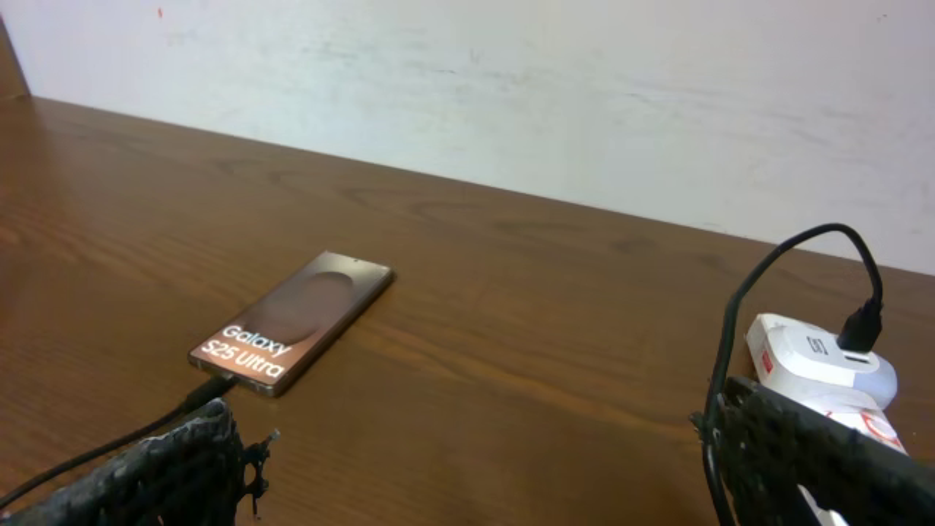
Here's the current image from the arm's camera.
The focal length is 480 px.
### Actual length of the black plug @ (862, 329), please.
3.4 centimetres.

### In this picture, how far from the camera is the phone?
33.3 centimetres.

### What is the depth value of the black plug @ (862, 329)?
29.0 centimetres.

